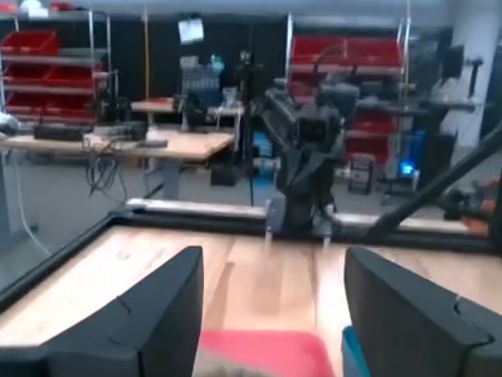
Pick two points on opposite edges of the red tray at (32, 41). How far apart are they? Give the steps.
Physical size ≈ 72.9 cm
Opposite edges: (1, 42), (57, 42)
Size in pixels = 57 - 1 = 56 px
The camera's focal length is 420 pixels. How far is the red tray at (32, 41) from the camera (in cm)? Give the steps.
Depth = focal length × physical size / size in pixels = 420 × 72.9 / 56 = 546.8 cm
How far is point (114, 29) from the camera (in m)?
5.224
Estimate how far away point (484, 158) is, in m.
0.741
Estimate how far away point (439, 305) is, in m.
0.071
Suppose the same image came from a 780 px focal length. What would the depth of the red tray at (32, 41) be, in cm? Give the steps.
Depth = focal length × physical size / size in pixels = 780 × 72.9 / 56 = 1015.4 cm
